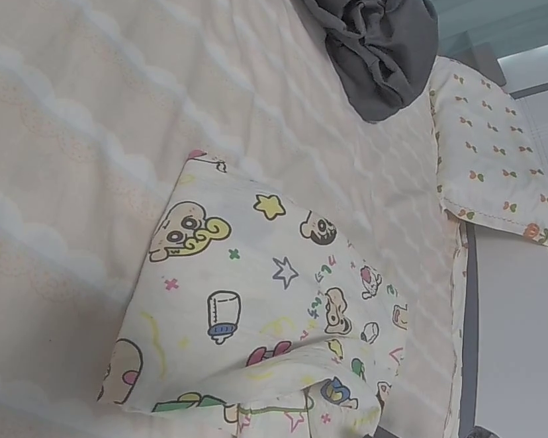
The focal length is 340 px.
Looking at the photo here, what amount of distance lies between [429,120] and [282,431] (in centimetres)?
92.3

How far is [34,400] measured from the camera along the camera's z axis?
0.444 feet

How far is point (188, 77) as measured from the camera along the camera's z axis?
0.908ft

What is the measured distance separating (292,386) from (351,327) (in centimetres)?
11.4

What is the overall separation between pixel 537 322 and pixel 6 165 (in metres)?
1.038

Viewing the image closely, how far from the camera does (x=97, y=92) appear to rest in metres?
0.211

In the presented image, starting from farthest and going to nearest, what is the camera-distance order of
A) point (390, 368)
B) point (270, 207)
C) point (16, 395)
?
point (390, 368) → point (270, 207) → point (16, 395)

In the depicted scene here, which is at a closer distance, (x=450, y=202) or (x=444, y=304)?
(x=444, y=304)

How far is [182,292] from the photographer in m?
0.183

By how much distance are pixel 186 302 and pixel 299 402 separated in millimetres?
143

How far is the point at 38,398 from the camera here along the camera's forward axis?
0.449 feet

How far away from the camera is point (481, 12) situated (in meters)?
1.314

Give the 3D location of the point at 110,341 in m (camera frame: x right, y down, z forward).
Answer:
(-0.094, 0.068, 0.176)

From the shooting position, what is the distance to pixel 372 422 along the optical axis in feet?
0.774

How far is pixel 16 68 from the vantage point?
0.172 metres

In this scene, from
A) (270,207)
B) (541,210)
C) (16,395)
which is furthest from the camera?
(541,210)

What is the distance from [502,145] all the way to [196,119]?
3.281ft

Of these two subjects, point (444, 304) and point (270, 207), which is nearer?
point (270, 207)

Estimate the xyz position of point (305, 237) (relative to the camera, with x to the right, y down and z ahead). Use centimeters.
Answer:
(2.3, 1.3, 25.4)

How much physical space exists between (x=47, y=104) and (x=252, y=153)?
0.173 m

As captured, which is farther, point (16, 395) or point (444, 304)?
point (444, 304)

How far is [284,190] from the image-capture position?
1.091 ft

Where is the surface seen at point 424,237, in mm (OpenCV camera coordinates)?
(290, 28, 636)
